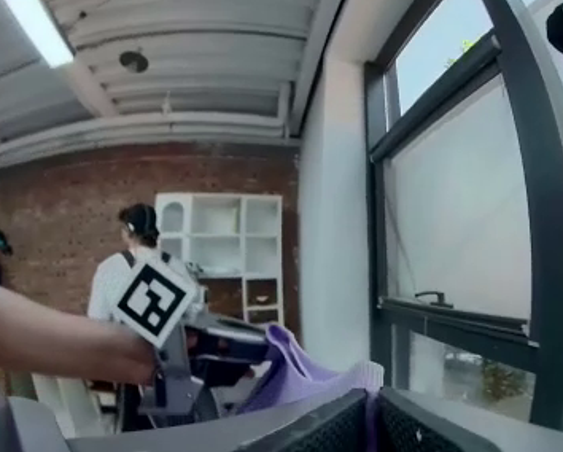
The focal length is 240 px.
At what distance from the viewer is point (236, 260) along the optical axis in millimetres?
1985

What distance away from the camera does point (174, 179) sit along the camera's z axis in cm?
232.1

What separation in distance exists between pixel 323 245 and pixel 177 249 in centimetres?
128.4

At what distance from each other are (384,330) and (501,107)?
107.5 centimetres

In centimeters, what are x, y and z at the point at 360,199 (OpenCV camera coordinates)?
(39.2, -14.5, 120.3)

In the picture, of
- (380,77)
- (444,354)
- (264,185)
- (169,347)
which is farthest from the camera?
(264,185)

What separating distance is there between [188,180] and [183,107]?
728 mm

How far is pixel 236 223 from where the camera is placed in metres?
2.06

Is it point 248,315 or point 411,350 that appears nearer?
point 411,350

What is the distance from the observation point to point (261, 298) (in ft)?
6.36

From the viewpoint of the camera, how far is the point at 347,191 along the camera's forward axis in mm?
1209

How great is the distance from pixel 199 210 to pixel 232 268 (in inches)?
20.97

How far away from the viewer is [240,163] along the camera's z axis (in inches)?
93.43

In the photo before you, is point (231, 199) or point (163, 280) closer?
point (163, 280)

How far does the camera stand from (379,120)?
1.26 meters

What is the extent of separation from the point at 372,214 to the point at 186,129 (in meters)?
1.78

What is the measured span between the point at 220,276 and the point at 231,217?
1.559 feet

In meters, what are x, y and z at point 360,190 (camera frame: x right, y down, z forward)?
(0.393, -0.195, 1.211)

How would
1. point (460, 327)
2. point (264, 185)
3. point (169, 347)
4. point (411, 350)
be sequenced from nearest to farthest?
1. point (169, 347)
2. point (460, 327)
3. point (411, 350)
4. point (264, 185)

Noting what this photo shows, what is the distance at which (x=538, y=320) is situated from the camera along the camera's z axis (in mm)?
260

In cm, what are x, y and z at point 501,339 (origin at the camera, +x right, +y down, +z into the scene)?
(49.8, 25.7, 35.4)

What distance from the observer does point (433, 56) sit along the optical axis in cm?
81.6

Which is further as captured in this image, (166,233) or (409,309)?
(166,233)
